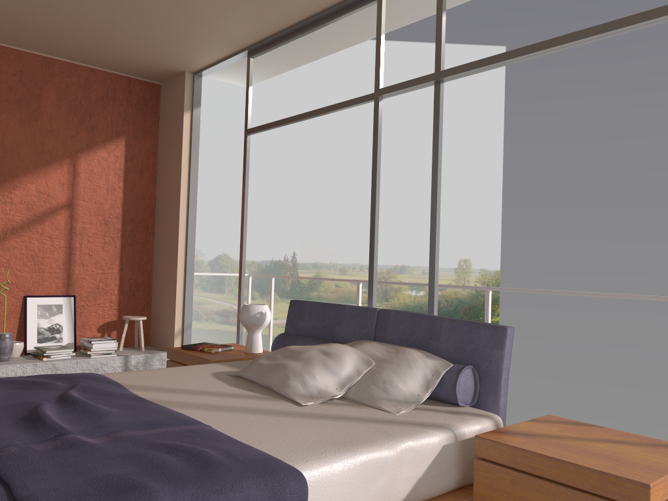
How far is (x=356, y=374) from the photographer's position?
109 inches

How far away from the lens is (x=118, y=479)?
5.01 ft

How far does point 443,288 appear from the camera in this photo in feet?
75.5

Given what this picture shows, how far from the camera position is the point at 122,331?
241 inches

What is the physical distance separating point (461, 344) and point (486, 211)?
69.3 ft

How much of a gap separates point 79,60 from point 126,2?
5.34 ft

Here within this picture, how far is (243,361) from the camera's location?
12.2 feet

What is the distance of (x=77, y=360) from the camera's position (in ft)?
17.2

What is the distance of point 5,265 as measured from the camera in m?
5.39

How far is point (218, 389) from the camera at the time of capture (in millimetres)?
2830

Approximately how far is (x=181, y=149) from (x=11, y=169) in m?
1.57

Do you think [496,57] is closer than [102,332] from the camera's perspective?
Yes

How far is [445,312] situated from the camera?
75.4 feet

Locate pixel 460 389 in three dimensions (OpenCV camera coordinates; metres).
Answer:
(0.57, 0.63, 2.63)

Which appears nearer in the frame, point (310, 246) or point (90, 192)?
point (90, 192)

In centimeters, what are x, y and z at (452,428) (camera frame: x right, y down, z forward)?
(47, 71, 230)

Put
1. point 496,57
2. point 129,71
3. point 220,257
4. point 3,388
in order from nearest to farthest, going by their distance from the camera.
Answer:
1. point 3,388
2. point 496,57
3. point 129,71
4. point 220,257

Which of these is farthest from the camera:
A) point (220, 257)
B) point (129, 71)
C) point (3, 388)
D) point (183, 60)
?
point (220, 257)

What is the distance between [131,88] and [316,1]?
109 inches

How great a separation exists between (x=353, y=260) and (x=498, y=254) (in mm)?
5802

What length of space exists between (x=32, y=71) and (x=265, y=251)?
17.4 metres

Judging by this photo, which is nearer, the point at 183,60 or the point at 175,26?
the point at 175,26

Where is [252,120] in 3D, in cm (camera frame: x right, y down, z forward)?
(-325, -516, 2295)
